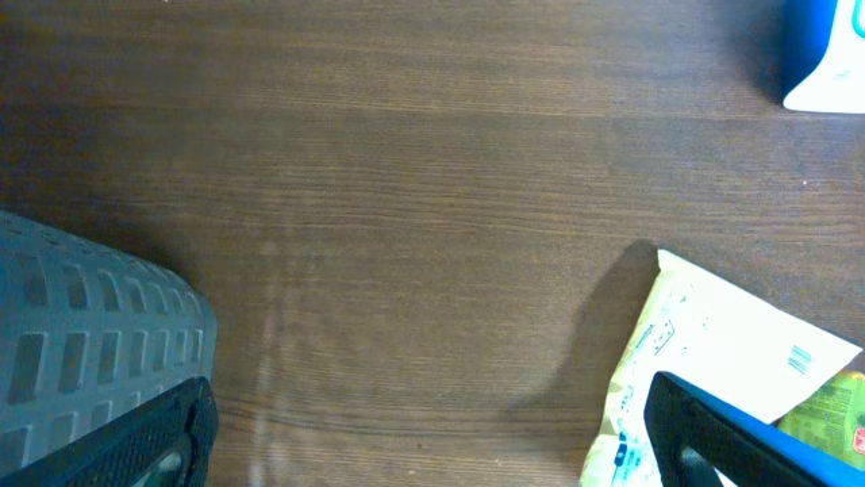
Query: What's the spacing between the jaw tips and the green packet at (825, 421)?
[A] 18 cm
[B] 33 cm
Result: [B]
